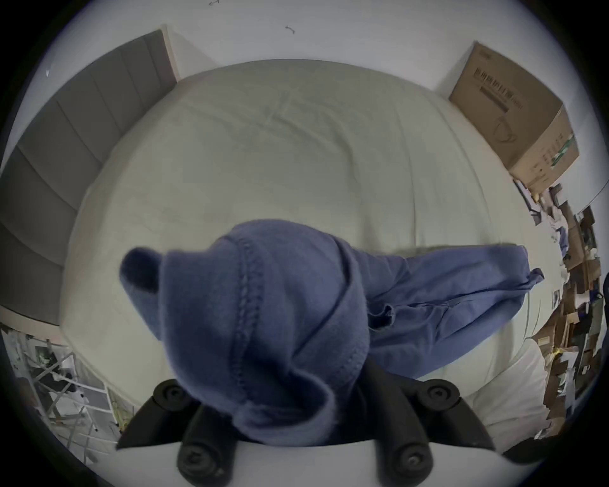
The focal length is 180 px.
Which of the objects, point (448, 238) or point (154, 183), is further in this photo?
point (154, 183)

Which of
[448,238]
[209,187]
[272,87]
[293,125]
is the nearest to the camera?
[448,238]

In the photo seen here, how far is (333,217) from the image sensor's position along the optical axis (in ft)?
0.723

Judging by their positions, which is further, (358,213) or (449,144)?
(449,144)

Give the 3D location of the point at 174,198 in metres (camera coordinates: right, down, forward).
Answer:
(-0.212, -0.074, 0.239)

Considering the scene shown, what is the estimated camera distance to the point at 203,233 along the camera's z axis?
21.6 cm

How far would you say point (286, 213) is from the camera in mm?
223

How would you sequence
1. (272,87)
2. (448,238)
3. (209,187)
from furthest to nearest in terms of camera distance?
1. (272,87)
2. (209,187)
3. (448,238)

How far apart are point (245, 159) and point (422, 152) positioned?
1.078ft

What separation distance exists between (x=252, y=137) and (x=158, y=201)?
204 mm

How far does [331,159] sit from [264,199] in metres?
0.121

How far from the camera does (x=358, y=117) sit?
308mm

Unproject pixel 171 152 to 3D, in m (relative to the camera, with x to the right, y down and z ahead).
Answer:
(-0.286, -0.196, 0.285)

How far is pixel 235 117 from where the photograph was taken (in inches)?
12.42

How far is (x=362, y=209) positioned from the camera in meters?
0.225

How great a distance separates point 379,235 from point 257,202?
0.163m

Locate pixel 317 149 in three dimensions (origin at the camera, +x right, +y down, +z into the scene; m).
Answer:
(0.021, -0.154, 0.266)

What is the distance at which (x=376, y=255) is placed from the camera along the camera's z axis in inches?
7.86

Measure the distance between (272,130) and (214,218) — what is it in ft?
0.653

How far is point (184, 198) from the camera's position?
0.778 ft

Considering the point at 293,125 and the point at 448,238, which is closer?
the point at 448,238

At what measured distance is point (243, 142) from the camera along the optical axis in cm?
27.8

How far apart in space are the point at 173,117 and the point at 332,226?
584 millimetres
